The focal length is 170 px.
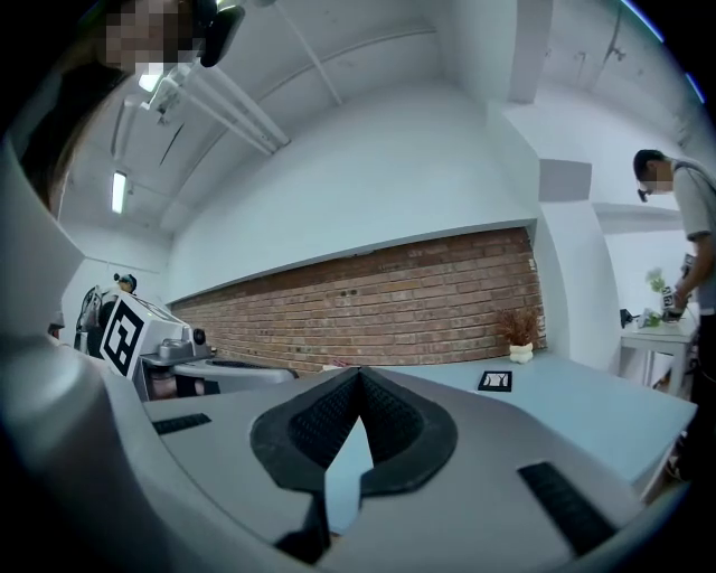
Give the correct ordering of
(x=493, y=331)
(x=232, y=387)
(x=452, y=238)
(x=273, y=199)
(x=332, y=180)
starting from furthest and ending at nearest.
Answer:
(x=273, y=199) > (x=332, y=180) > (x=452, y=238) > (x=493, y=331) > (x=232, y=387)

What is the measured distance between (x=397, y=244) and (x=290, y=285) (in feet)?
2.734

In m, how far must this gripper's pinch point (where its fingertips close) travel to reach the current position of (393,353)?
0.876

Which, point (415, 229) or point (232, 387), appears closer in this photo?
point (232, 387)

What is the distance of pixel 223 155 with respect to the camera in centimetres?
153.9

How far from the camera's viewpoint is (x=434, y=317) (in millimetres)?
851

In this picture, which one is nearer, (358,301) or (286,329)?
(358,301)

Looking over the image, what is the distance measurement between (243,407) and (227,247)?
1946 millimetres

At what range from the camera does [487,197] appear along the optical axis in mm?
703

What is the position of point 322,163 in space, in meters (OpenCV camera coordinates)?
(-0.291, -0.935, 1.129)

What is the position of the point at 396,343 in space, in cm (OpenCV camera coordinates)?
(20.1, 32.4, 90.0)

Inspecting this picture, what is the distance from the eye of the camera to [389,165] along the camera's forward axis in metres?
0.924

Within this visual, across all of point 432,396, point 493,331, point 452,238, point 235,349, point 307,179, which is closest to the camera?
point 432,396

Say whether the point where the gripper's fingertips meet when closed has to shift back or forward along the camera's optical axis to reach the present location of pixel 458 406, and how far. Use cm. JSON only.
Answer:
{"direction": "back", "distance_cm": 5.4}

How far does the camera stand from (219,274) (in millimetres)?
1427

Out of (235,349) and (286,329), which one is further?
(235,349)

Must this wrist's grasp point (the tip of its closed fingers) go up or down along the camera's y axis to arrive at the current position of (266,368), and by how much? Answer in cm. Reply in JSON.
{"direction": "down", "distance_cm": 2.6}

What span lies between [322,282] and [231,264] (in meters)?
1.009

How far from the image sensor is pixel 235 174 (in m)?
1.713

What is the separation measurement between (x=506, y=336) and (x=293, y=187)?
5.515 ft

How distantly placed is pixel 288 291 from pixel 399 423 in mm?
1296

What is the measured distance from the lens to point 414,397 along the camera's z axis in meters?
0.064

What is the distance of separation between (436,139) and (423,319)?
44.88 inches

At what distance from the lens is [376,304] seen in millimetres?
974

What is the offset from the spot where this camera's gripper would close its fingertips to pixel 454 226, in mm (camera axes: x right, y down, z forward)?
(474, -342, 644)

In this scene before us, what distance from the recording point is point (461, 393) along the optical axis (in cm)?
6.3

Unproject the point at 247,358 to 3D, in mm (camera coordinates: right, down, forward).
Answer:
(-1032, 678, 1311)
